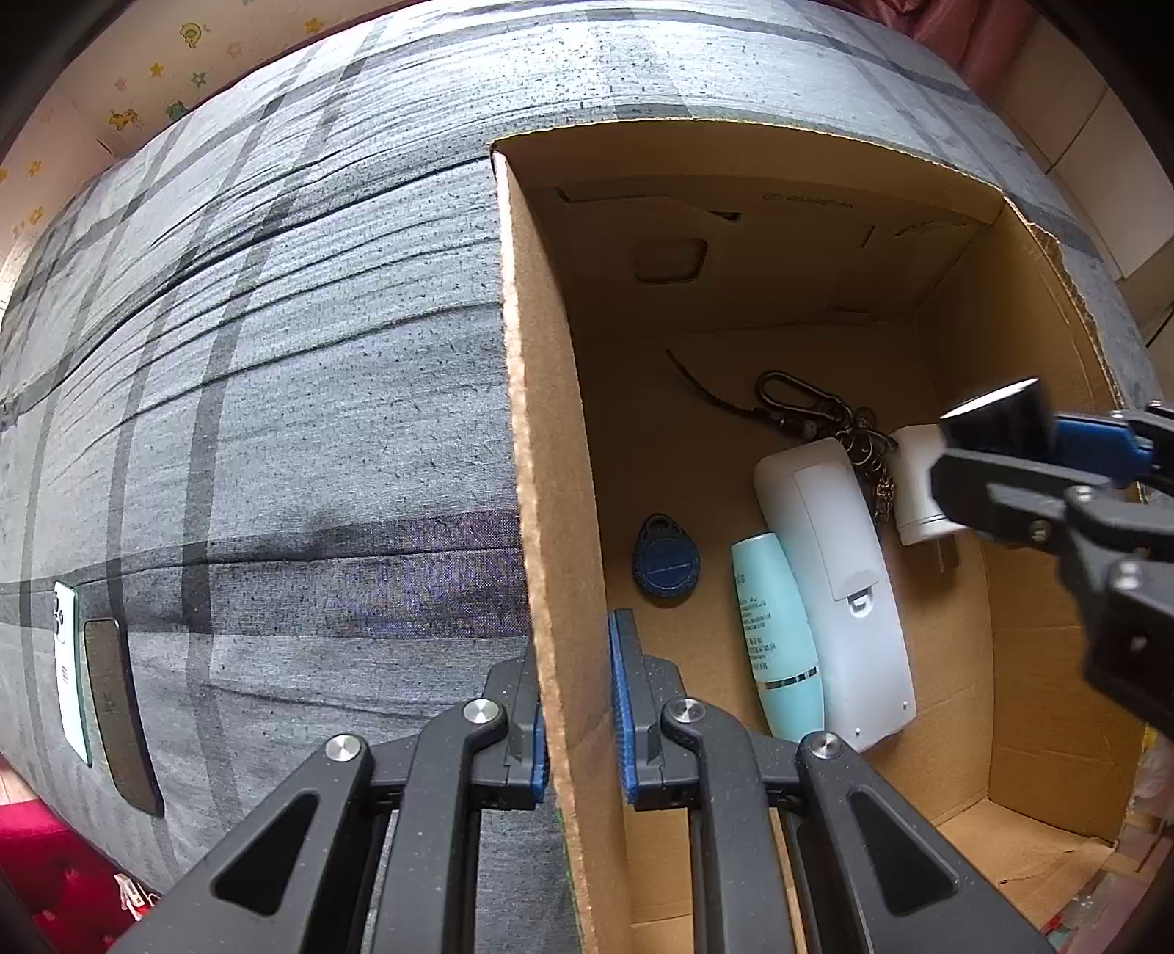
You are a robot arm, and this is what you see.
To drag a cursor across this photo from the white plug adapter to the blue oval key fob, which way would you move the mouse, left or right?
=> left
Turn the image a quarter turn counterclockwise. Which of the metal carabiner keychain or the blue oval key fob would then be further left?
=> the metal carabiner keychain
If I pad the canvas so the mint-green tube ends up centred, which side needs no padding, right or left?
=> left
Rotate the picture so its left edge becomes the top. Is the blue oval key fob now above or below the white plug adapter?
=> above
